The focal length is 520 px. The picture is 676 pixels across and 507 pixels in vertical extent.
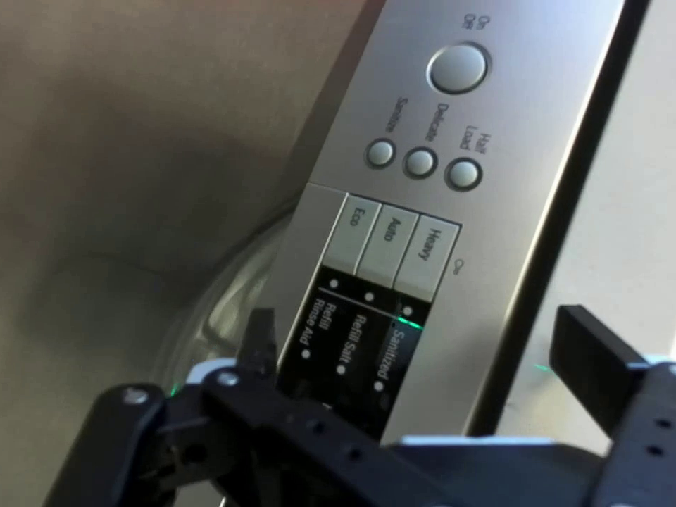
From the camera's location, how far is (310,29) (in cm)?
92.0

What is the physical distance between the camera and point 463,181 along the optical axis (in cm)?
19.1

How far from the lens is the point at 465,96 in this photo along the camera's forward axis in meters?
0.199

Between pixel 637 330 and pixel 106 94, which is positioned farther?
pixel 106 94

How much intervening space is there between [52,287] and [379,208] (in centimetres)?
74.3

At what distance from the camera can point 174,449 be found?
110mm

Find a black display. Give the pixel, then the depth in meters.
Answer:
(353, 345), 0.189 meters

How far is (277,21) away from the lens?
904 mm

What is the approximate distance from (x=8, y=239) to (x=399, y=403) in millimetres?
763

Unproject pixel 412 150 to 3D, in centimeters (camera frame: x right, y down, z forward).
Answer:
(2.9, -4.0, 20.0)

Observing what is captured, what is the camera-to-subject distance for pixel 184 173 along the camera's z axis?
84.2cm

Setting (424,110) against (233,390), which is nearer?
(233,390)

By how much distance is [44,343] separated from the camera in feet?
2.576

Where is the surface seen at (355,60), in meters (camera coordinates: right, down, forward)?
(0.008, -0.087, 0.233)

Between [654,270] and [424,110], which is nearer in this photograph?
[654,270]

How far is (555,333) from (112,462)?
129mm

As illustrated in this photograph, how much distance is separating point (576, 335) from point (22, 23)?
84.9cm

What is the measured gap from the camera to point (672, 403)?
100 millimetres
